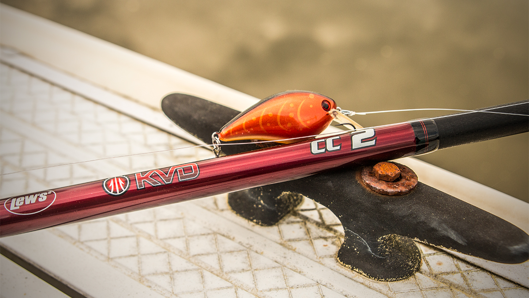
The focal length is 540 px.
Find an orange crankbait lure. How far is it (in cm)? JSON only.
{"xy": [284, 118], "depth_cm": 25.1}
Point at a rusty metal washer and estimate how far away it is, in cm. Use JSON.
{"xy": [390, 186], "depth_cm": 24.3}
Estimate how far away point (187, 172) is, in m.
0.249
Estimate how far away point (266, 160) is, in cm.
25.0
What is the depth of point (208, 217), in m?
0.294
